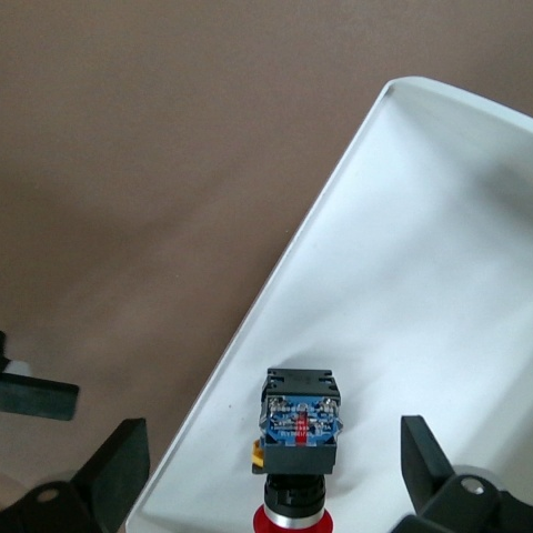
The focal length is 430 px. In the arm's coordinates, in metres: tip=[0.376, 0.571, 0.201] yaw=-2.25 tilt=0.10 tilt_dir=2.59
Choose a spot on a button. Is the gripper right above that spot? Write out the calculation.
Button: at (299, 439)
Spot straight below the gripper: (276, 395)
Gap right in the picture ~ 0.010 m
Gap up in the picture ~ -0.019 m
Picture right, in the arm's axes = (cos(yaw), sin(yaw)) = (cos(-2.25), sin(-2.25)) = (-0.628, -0.778)
Picture up, in the arm's axes = (-sin(yaw), cos(yaw)) = (0.778, -0.628)
Move = gap right * picture right + gap up * picture up = 0.010 * (-0.628, -0.778) + (-0.019) * (0.778, -0.628) = (-0.021, 0.004) m
Target = tip + move = (0.376, 0.571) + (-0.021, 0.004) = (0.355, 0.575) m
Distance to move = sqrt((-0.021)**2 + 0.004**2) = 0.021 m
Lined up (within 0.02 m)? 0.021 >= 0.02, so no
